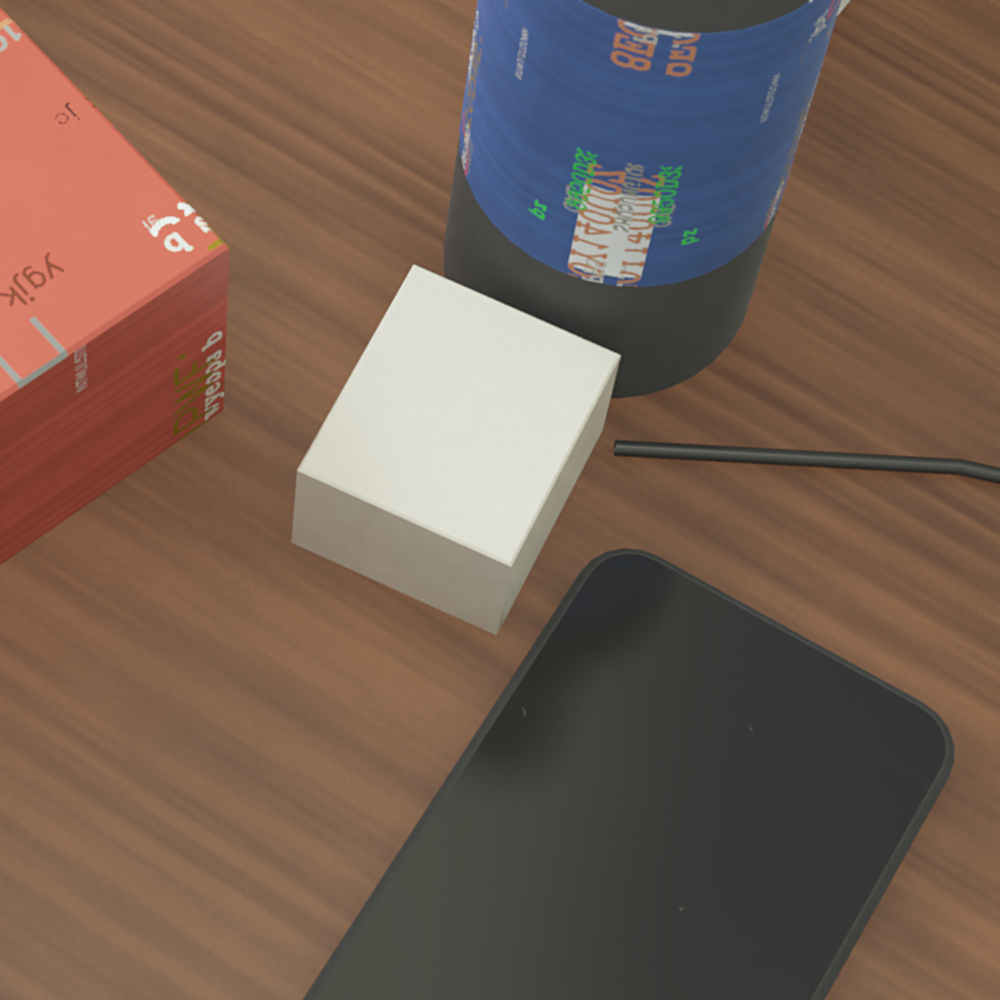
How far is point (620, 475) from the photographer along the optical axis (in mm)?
610

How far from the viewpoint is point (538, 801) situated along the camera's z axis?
0.568m

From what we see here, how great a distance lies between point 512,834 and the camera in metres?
0.565

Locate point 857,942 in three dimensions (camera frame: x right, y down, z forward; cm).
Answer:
(6.2, 7.7, 57.0)

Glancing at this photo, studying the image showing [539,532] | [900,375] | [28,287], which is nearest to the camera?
[28,287]

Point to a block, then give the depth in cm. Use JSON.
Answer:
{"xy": [453, 449], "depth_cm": 57.7}

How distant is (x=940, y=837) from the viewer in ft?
1.907

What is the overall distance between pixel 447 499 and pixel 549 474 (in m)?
0.019

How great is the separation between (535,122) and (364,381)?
2.36 inches

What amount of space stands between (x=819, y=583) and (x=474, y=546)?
0.238 ft

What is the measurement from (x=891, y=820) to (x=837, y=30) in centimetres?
17.6

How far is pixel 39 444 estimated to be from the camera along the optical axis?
56.3 cm

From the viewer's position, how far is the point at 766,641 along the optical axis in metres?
0.587

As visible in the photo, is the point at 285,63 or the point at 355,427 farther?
the point at 285,63

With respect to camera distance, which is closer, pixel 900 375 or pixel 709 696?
pixel 709 696

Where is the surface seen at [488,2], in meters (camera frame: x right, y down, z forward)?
(-0.002, -0.083, 0.548)

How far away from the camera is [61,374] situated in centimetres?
54.9

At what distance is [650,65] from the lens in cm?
52.5
